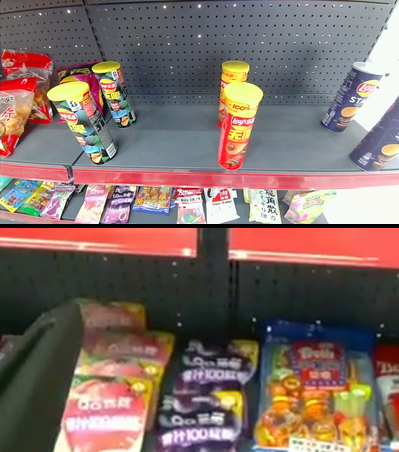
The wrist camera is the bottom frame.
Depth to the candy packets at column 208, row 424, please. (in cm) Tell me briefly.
About 63.9 cm from the camera.
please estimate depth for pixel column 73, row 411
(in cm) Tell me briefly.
Roughly 65.0 cm.
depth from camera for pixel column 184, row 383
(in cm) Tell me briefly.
It's 69.3 cm away.
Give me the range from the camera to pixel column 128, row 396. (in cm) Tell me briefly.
Maybe 65.4 cm.
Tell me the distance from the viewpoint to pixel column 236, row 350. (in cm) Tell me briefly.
Maybe 71.8 cm.
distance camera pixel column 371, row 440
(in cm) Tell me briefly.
It's about 59.3 cm away.
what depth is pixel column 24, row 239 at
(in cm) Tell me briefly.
About 30.0 cm.
